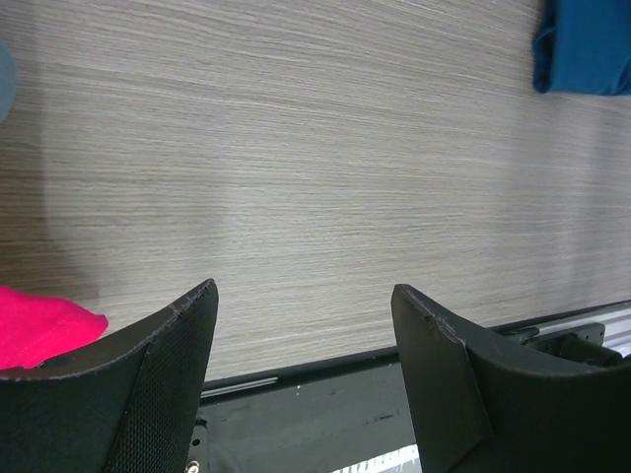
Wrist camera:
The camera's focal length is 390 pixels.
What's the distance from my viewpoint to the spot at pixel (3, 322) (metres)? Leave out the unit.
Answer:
0.185
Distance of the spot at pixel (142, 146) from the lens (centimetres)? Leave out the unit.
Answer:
26.4
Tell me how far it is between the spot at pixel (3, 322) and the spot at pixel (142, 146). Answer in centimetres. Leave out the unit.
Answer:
13.4
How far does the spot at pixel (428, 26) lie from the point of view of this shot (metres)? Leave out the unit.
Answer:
0.359
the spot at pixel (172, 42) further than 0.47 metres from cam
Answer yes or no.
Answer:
no
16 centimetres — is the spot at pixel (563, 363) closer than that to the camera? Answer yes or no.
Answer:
yes
